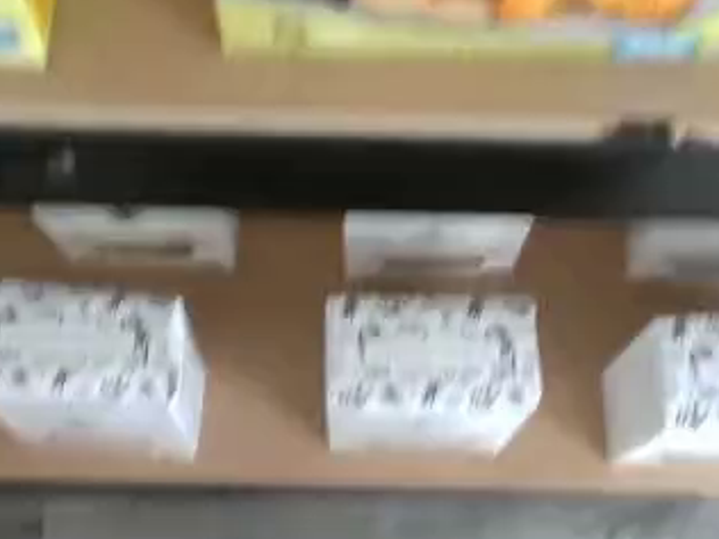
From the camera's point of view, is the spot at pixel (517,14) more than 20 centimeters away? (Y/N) Y
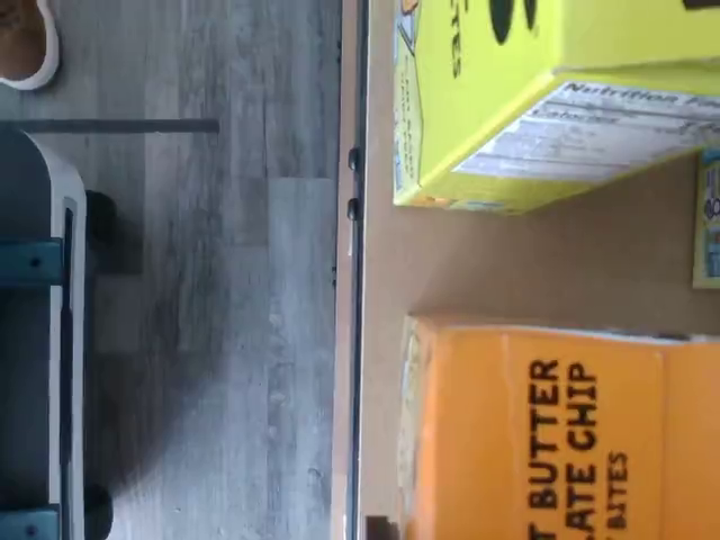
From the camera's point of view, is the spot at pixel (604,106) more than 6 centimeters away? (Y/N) Y
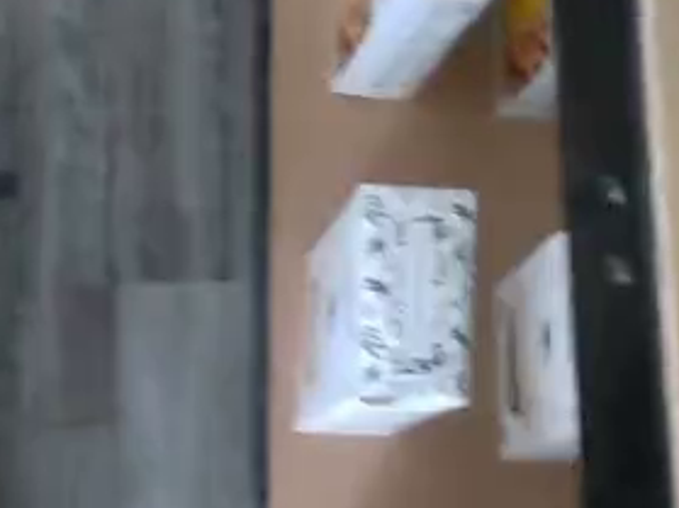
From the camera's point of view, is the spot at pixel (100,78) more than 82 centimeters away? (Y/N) Y
